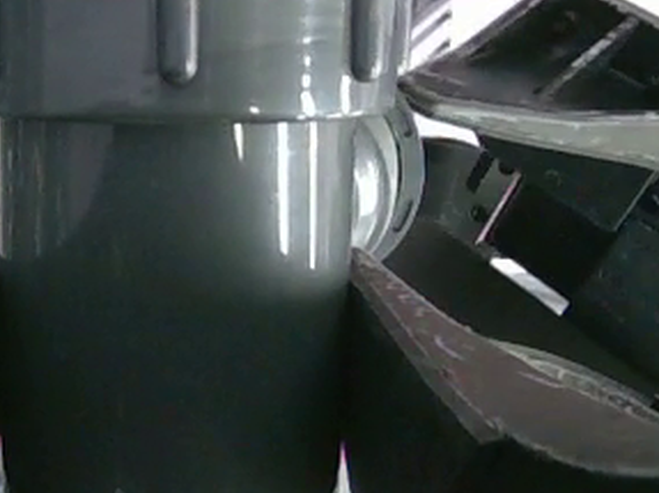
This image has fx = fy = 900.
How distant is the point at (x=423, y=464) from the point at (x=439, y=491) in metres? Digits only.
0.005

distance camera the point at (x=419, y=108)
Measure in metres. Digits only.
0.211

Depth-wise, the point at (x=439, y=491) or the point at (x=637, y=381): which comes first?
point at (x=439, y=491)

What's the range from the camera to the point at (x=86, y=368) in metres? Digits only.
0.109

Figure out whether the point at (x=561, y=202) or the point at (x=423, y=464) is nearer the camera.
point at (x=423, y=464)

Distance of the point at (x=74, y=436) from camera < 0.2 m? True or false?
True

